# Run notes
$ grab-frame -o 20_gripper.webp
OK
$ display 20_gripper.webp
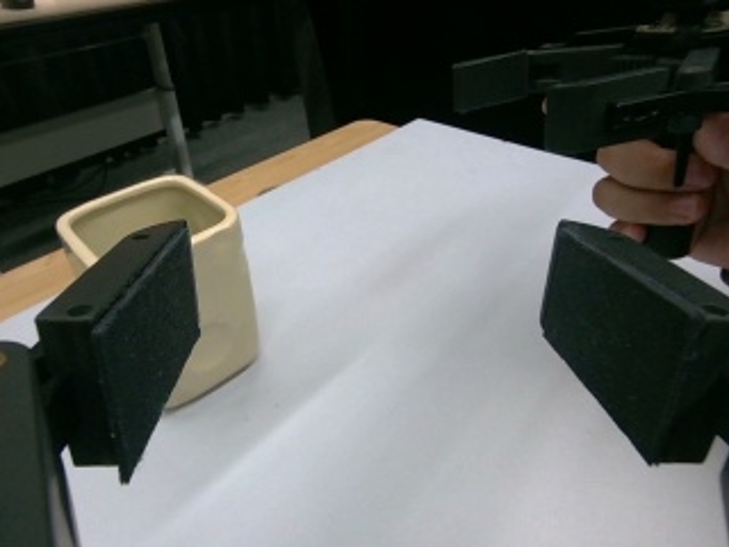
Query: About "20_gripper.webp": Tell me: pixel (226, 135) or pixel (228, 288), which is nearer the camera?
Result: pixel (228, 288)
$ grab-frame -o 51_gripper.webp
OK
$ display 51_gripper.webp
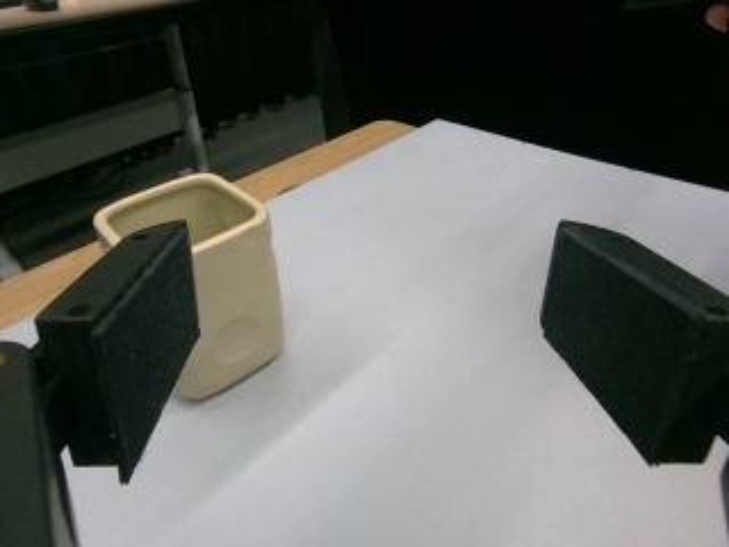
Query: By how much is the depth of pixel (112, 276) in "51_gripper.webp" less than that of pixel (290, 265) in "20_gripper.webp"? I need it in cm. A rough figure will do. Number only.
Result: 34
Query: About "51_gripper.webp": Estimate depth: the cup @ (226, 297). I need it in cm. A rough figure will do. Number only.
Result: 27
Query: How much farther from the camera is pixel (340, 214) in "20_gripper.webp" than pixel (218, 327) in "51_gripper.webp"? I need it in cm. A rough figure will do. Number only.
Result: 20
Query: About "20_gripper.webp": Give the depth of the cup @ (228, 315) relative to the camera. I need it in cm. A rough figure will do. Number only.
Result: 28
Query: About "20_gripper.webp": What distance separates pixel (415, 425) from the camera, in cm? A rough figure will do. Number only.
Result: 28
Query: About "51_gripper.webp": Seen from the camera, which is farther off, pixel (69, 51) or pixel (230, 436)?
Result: pixel (69, 51)
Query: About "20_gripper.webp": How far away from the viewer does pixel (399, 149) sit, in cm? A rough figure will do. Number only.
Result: 60
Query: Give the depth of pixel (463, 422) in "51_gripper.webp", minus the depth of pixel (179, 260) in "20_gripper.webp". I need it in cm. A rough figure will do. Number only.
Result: 21
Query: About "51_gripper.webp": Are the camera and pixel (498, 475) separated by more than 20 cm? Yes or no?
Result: Yes.
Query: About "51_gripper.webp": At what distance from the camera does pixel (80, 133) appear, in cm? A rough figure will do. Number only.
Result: 156
